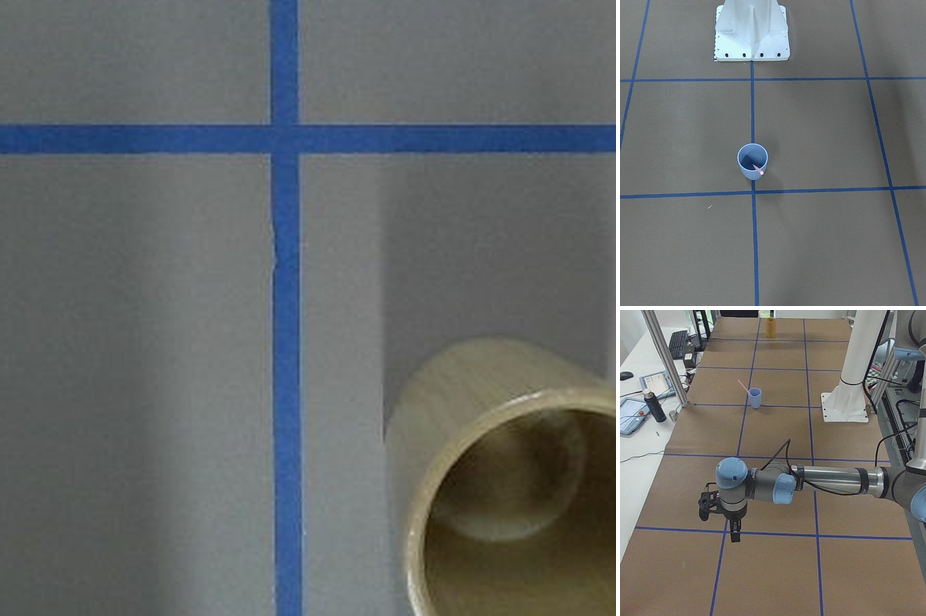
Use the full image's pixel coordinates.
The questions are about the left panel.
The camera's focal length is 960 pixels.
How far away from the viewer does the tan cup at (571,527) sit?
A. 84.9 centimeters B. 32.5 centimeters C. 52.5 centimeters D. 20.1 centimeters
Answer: B.
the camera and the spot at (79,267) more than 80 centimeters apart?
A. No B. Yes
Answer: A.
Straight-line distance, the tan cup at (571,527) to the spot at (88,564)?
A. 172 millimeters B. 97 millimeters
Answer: A.
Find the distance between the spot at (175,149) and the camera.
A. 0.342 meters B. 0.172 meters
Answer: A.
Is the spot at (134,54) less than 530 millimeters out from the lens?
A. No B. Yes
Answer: B.
